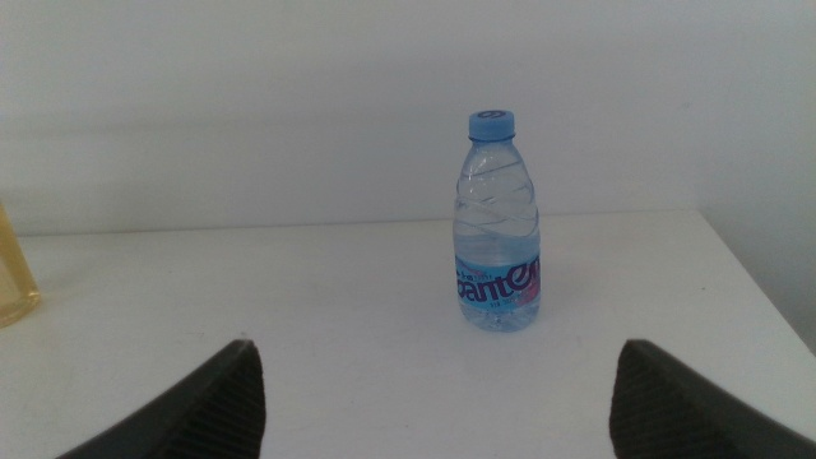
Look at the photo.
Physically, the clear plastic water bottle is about 16.0 centimetres in length.
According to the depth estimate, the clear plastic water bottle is 40.4 centimetres from the camera.
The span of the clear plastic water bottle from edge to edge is 5.9 centimetres.
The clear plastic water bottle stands 16.2 centimetres high.
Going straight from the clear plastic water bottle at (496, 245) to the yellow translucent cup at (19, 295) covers 45.0 centimetres.
